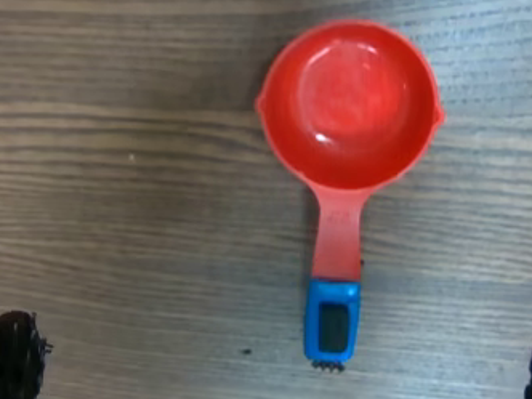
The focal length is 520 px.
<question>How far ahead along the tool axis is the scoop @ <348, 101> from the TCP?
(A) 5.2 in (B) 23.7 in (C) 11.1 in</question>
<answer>(A)</answer>
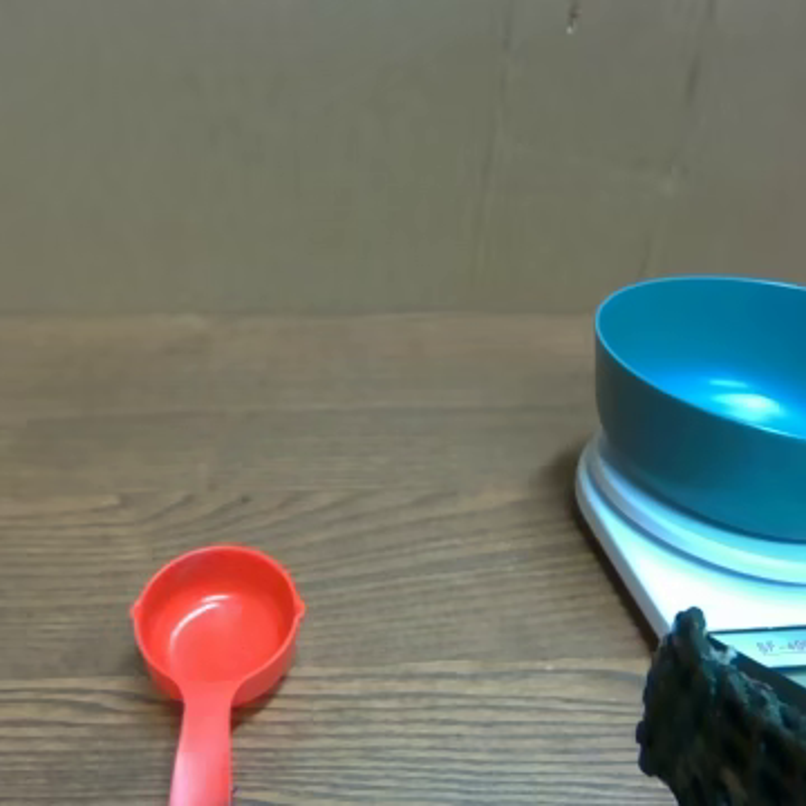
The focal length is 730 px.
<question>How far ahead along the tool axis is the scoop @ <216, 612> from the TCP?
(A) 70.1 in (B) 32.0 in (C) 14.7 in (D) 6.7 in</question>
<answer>(D)</answer>
